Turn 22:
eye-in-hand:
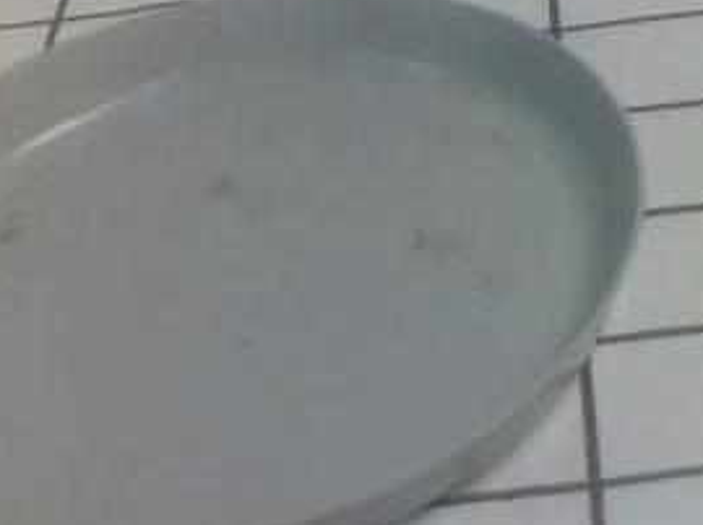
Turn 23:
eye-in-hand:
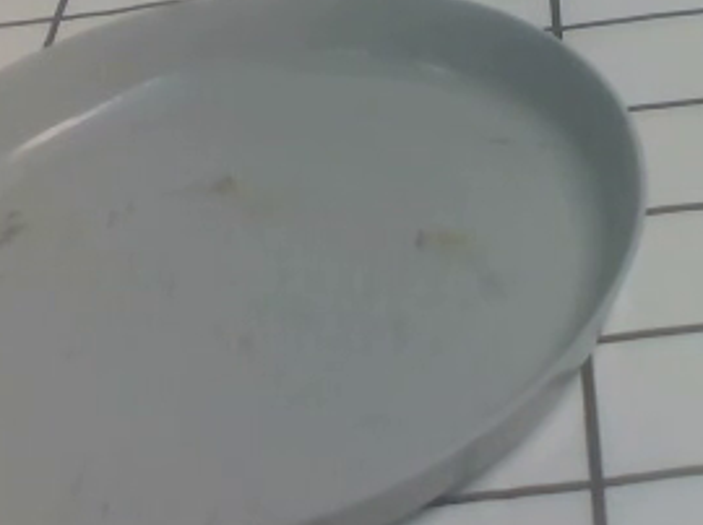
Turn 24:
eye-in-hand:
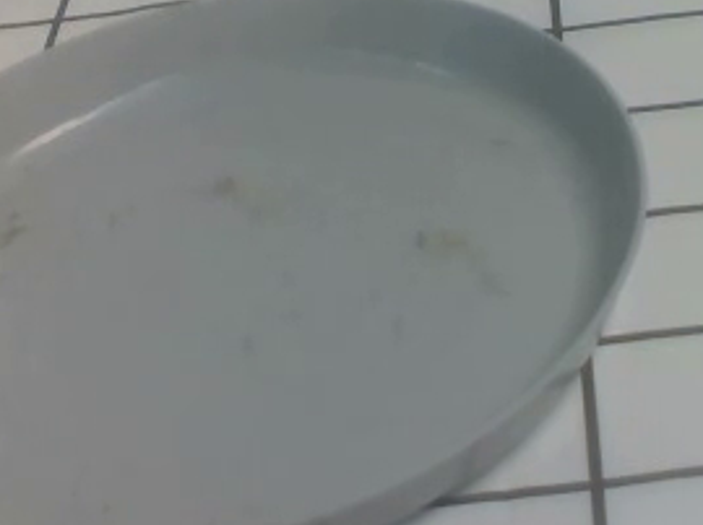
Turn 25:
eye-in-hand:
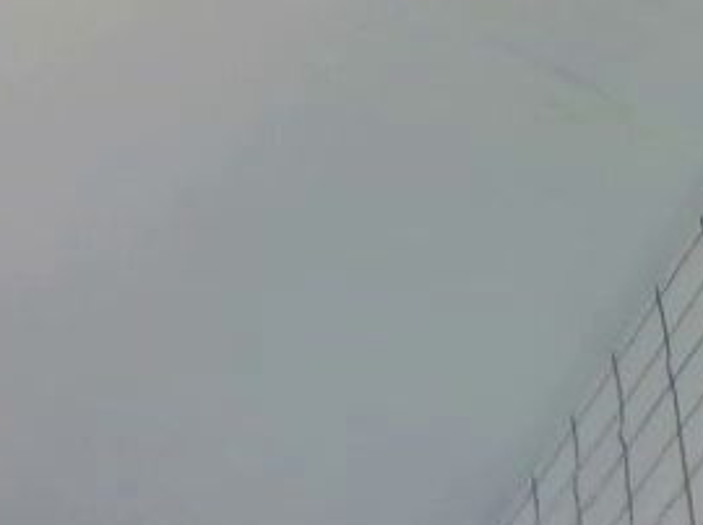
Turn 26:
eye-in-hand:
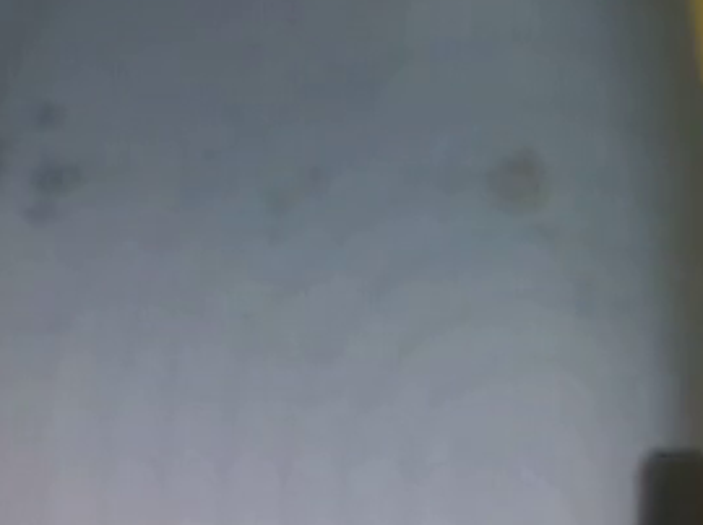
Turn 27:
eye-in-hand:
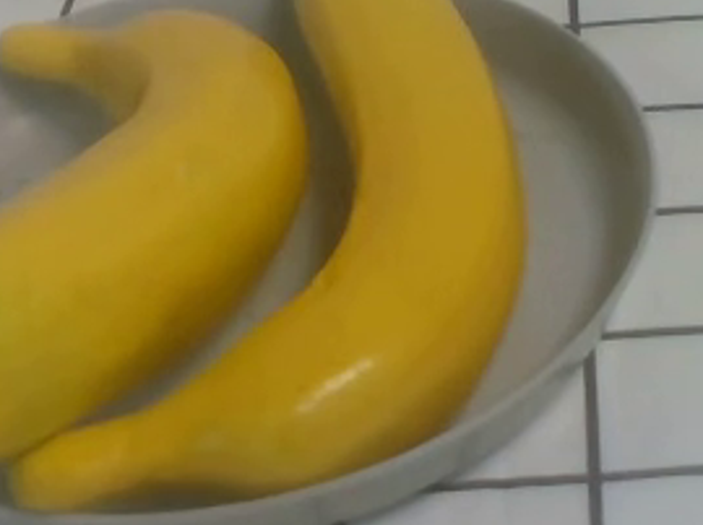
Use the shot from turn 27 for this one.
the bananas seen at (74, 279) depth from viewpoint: 285 millimetres
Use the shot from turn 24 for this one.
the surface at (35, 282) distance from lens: 379 millimetres
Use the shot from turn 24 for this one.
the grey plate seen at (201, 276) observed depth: 368 millimetres
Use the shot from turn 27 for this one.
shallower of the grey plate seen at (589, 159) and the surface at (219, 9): The grey plate seen at (589, 159)
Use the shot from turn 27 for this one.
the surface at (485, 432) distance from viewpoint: 298 millimetres
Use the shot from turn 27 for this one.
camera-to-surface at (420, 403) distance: 285 millimetres
